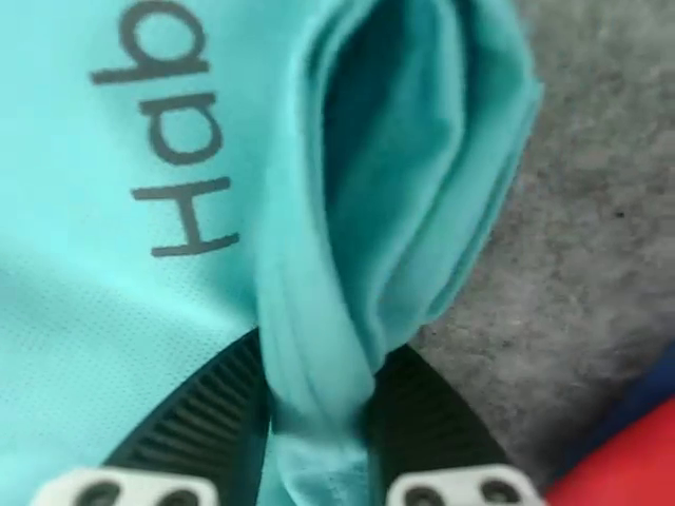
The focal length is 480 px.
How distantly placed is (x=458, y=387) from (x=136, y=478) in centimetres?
9.2

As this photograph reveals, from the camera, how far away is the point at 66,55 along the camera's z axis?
94mm

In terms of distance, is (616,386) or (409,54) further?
(616,386)

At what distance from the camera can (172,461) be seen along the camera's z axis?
8.1cm

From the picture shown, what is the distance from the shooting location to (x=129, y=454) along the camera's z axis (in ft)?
0.265

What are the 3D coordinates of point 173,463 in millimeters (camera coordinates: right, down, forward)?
(-27, 36, 81)

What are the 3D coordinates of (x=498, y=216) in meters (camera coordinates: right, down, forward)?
(0.039, -0.008, 0.114)

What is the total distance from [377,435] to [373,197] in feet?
0.156

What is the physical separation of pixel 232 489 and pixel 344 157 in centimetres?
6.7

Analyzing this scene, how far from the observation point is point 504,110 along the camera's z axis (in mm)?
97

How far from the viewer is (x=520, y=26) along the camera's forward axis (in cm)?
9.3

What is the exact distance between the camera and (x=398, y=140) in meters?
0.100

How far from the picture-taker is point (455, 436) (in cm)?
8.8

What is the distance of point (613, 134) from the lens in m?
0.105

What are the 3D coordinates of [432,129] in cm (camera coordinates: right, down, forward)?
(2.0, -2.4, 9.7)

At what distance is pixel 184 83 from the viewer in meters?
0.097

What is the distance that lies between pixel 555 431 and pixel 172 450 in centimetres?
11.5

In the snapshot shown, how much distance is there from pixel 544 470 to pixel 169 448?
12.4cm

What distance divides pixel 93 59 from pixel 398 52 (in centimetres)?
6.0

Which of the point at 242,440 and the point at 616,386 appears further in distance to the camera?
the point at 616,386
